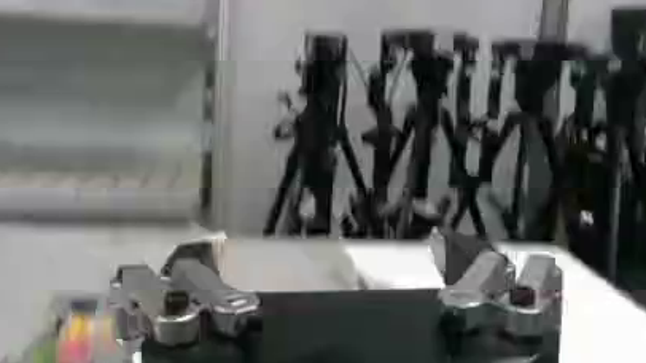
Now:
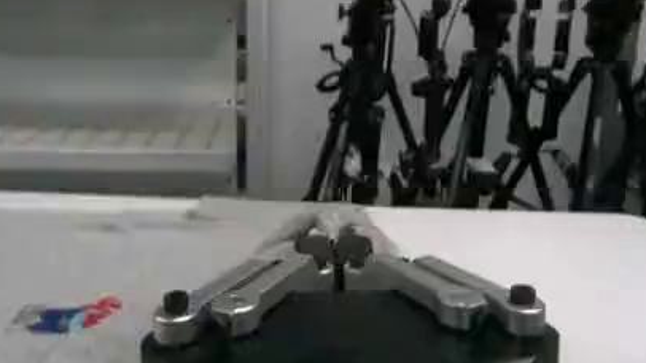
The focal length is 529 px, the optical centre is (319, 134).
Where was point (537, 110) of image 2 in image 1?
[473, 158]
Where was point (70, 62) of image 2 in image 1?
[31, 107]
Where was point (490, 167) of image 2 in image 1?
[433, 210]
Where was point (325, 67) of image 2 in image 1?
[282, 117]
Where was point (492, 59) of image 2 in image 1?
[433, 112]
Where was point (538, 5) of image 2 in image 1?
[473, 65]
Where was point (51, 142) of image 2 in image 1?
[15, 185]
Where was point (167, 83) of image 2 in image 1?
[128, 129]
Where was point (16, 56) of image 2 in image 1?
out of view
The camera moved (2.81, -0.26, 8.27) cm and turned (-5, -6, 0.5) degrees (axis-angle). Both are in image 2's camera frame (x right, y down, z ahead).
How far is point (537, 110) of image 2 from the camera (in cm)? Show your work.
Same point in image 1: (473, 158)
Lens distortion: small
Corrected for the turn = (473, 158) rotated by (5, 6, -0.5) degrees = (535, 110)
Parallax in x = 535 - 537 = -2 px, too small to triangulate
Depth ≈ 132.0 cm
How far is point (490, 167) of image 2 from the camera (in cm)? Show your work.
Same point in image 1: (433, 210)
Lens distortion: small
Corrected for the turn = (433, 210) rotated by (5, 6, -0.5) degrees = (492, 164)
Parallax in y = 164 - 167 = -3 px, too small to triangulate
Depth ≈ 120.4 cm
